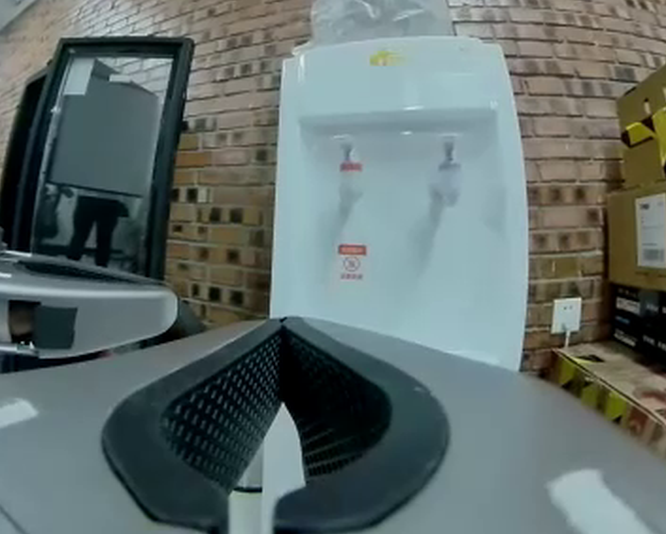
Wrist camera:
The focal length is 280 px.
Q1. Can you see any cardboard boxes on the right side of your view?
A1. Yes, you can.

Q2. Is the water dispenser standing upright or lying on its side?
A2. The water dispenser is standing upright.

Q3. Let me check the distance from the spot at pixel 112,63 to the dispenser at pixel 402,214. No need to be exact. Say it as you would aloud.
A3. Seventy-three centimetres

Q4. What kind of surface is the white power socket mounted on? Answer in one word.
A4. Wall

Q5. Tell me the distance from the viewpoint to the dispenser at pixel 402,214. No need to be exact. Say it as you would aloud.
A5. Thirty-four centimetres

